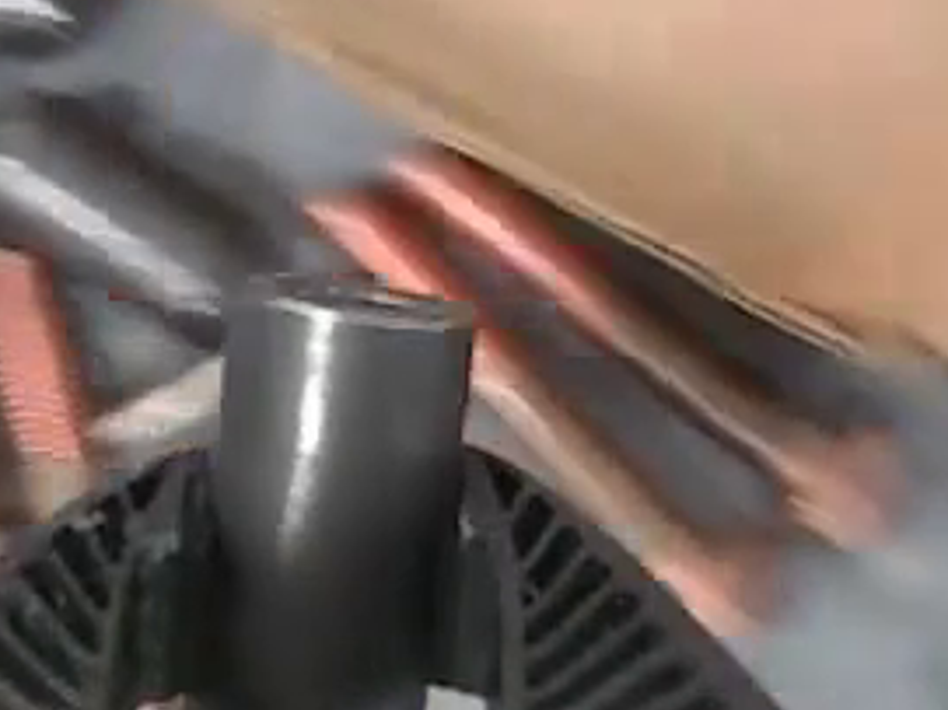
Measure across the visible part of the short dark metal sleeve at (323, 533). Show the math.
Physical span ≈ 1.8 cm
Edge pixels: (214, 520), (450, 549)
Span in the image = √((450 − 214)² + (549 − 520)²) = 238 px
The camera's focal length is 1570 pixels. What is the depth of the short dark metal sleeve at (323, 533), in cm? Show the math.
Depth = focal length × physical span / span in the image = 1570 × 1.8 / 238 = 11.9 cm
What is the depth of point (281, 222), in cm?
20.6
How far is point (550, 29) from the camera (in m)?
0.209
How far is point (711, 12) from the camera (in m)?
0.209
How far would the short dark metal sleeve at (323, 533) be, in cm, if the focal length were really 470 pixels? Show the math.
Depth = focal length × physical span / span in the image = 470 × 1.8 / 238 = 3.6 cm
